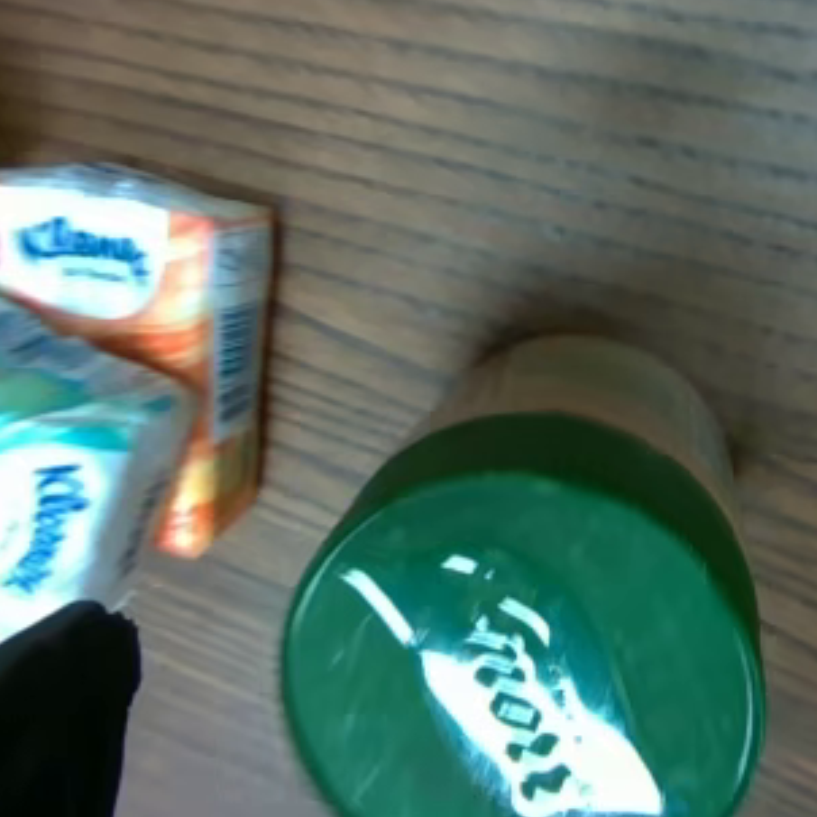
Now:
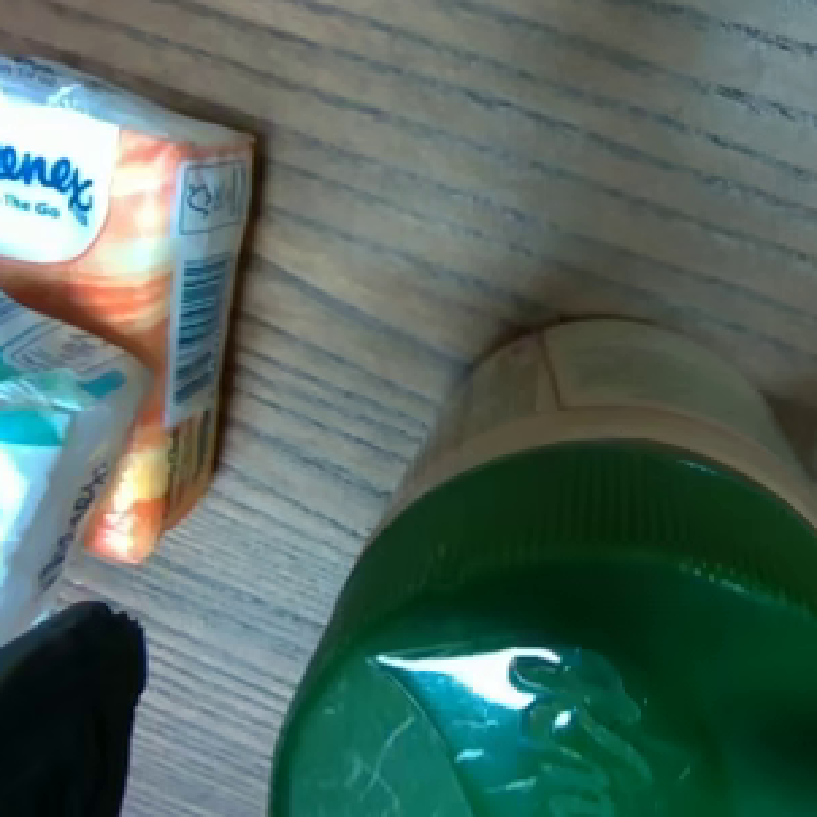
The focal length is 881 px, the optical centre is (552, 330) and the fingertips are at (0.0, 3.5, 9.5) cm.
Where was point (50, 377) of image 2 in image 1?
[120, 399]
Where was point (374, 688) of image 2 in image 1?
[345, 592]
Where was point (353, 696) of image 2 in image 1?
[331, 598]
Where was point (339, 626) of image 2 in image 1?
[322, 553]
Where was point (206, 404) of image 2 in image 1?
[247, 426]
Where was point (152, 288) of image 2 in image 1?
[196, 331]
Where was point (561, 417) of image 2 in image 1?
[495, 399]
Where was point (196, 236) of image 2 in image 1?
[228, 289]
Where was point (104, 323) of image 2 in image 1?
[161, 361]
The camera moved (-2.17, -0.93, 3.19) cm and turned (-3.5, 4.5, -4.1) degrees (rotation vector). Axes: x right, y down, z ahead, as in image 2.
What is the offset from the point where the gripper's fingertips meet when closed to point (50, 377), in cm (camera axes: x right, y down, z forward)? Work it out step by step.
Same point in image 1: (120, 399)
Lens distortion: small
Corrected for the turn = (120, 399) rotated by (3.5, -4.5, 4.1) degrees = (29, 312)
Disparity in y = 312 − 377 = -65 px
Pixels from centre = 312 − 330 = -18 px
Depth = (focal length × move down − pixels from centre × move ahead) ÷ disparity = (881 × (-0.93) − (-18) × 3.19) ÷ (-65) = (-819.33 − (-57.42)) ÷ (-65) = -761.91 ÷ (-65) = 11.7 cm
Right of the camera = (x − centre x) × depth ÷ focal length = (50 − 552) × 11.7 ÷ 881 = -6.7 cm
Down from the camera = (y − centre y) × depth ÷ focal length = (377 − 330) × 11.7 ÷ 881 = 0.6 cm
From the fingertips = (right, down, depth) − fingertips = (-6.7, 0.6, 11.7) − (0.0, 3.5, 9.5) = (-6.7, -2.9, 2.2) cm
Between the fingers? no
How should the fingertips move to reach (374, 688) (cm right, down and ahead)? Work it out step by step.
Same point in image 1: (345, 592)
Lens distortion: small
Corrected for the turn = (345, 592) rotated by (3.5, -4.5, 4.1) degrees = (258, 522)
Disparity in y = 522 − 688 = -166 px
Pixels from centre = 522 − 330 = 192 px
Depth = (focal length × move down − pixels from centre × move ahead) ÷ disparity = (881 × (-0.93) − 192 × 3.19) ÷ (-166) = (-819.33 − 612.48) ÷ (-166) = -1431.81 ÷ (-166) = 8.6 cm
Right of the camera = (x − centre x) × depth ÷ focal length = (374 − 552) × 8.6 ÷ 881 = -1.7 cm
Down from the camera = (y − centre y) × depth ÷ focal length = (688 − 330) × 8.6 ÷ 881 = 3.5 cm
From the fingertips = (right, down, depth) − fingertips = (-1.7, 3.5, 8.6) − (0.0, 3.5, 9.5) = (-1.7, 0.0, -0.9) cm
Between the fingers? yes
